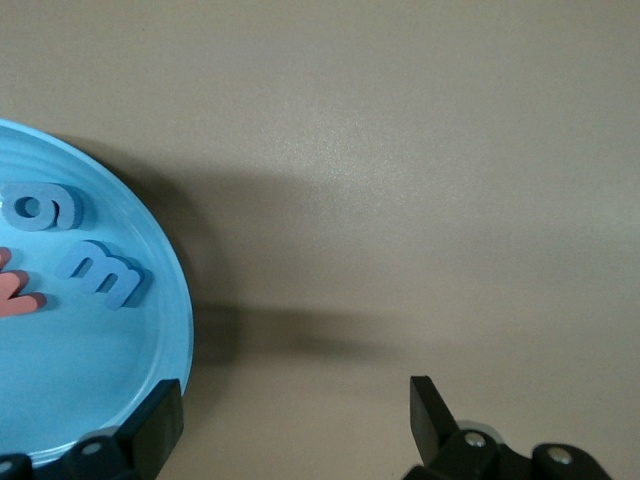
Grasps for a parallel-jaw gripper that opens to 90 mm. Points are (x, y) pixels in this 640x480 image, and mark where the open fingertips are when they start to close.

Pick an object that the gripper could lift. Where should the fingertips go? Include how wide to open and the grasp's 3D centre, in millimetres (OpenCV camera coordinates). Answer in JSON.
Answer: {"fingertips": [[83, 304], [116, 235]], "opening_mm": 40, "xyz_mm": [-113, 15, 195]}

